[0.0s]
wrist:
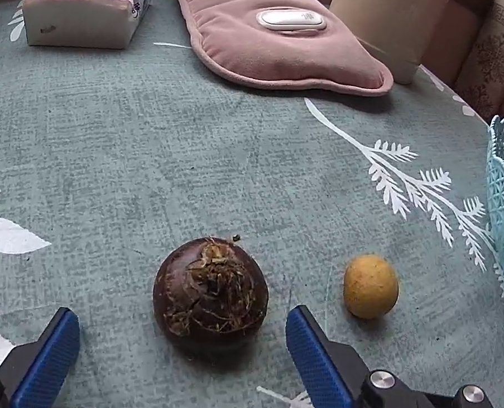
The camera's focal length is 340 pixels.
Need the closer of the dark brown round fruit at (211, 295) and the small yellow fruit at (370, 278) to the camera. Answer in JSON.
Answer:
{"value": "dark brown round fruit"}
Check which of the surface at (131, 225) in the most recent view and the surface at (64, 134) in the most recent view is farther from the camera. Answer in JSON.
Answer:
{"value": "surface at (64, 134) in the most recent view"}
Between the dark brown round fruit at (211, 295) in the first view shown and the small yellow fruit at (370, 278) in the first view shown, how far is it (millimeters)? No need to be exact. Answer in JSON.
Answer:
{"value_mm": 67}
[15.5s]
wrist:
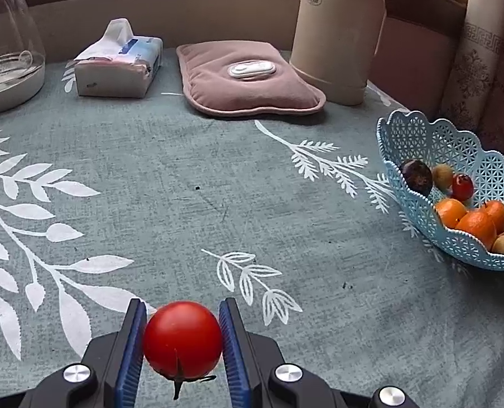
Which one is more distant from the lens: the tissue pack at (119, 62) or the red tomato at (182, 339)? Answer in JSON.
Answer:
{"value": "tissue pack"}
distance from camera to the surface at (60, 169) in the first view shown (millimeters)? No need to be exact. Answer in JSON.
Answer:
{"value_mm": 148}
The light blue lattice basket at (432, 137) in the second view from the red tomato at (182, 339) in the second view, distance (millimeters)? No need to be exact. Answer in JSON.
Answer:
{"value_mm": 379}
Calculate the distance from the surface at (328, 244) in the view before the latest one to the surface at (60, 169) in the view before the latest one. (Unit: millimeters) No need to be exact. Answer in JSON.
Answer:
{"value_mm": 136}
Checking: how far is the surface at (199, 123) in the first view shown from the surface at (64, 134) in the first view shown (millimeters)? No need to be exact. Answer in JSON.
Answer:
{"value_mm": 77}
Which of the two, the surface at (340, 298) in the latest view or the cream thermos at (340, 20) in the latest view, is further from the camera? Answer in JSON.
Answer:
{"value": "cream thermos at (340, 20) in the latest view"}
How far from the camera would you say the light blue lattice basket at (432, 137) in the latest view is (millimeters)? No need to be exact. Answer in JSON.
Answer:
{"value_mm": 366}
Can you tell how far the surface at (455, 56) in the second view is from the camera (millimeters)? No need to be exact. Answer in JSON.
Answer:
{"value_mm": 877}
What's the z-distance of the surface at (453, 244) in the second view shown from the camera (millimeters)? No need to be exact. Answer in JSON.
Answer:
{"value_mm": 233}
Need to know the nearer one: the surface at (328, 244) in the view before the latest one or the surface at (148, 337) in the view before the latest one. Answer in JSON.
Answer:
{"value": "surface at (148, 337) in the view before the latest one"}
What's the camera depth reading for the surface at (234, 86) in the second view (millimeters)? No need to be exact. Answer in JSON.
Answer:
{"value_mm": 388}
